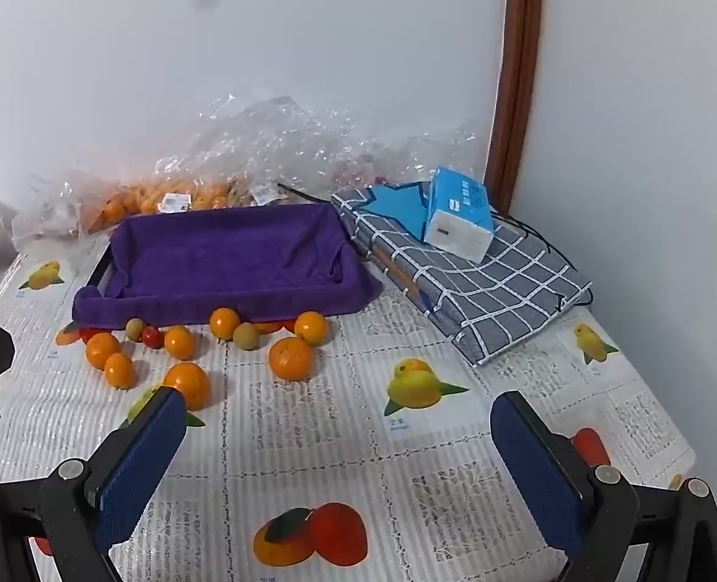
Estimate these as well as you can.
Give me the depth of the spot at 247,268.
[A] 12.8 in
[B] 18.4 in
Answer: [B] 18.4 in
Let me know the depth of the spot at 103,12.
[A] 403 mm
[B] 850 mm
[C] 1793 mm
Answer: [A] 403 mm
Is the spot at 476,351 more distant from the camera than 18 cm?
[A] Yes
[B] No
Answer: [A] Yes
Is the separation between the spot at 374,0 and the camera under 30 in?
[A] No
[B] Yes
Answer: [B] Yes
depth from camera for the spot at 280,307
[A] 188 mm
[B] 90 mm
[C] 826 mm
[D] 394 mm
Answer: [D] 394 mm
